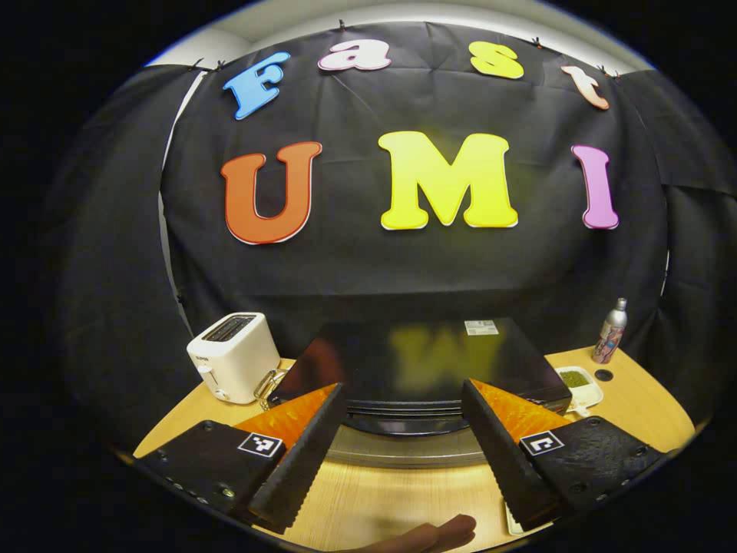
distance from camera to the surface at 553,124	15.5 inches.
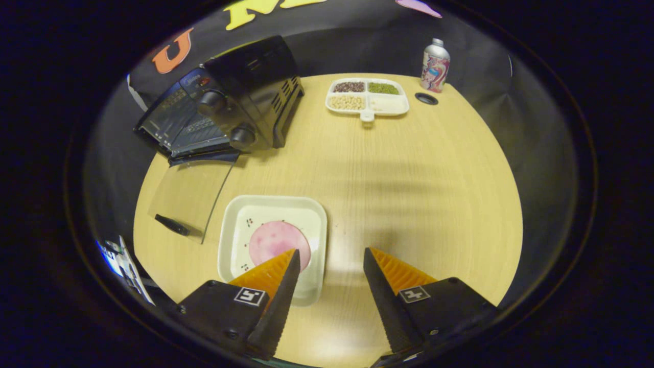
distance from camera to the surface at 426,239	6.4 inches.
